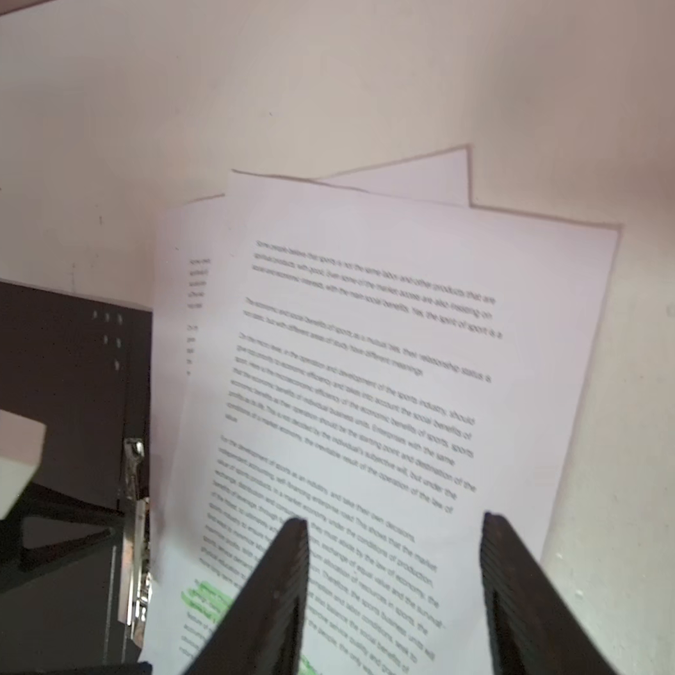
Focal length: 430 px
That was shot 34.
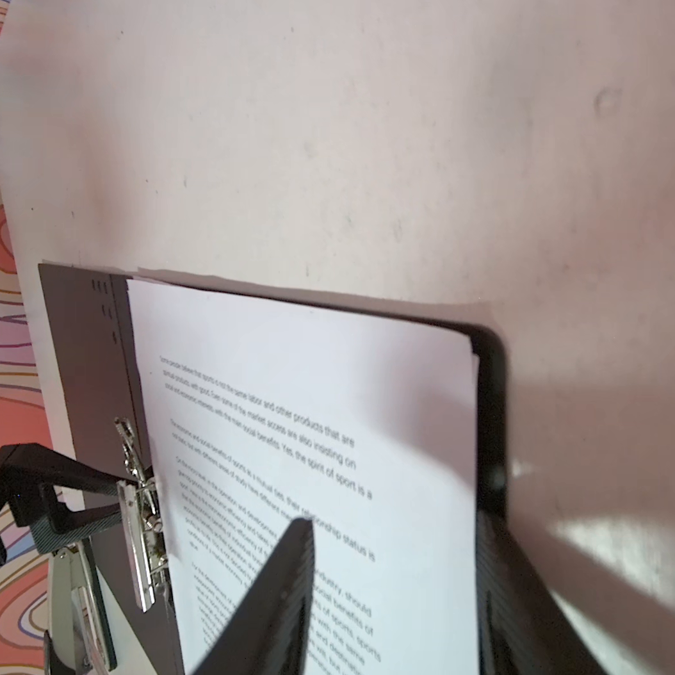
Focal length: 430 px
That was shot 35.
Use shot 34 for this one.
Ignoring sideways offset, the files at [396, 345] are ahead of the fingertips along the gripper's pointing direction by 115 millimetres.
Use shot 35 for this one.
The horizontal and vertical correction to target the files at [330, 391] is 17 millimetres left and 5 millimetres up.
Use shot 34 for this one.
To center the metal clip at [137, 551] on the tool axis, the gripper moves 161 millimetres left and 176 millimetres down.
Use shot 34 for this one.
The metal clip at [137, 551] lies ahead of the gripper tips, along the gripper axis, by 120 millimetres.
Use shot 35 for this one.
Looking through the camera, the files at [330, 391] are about 130 millimetres away.
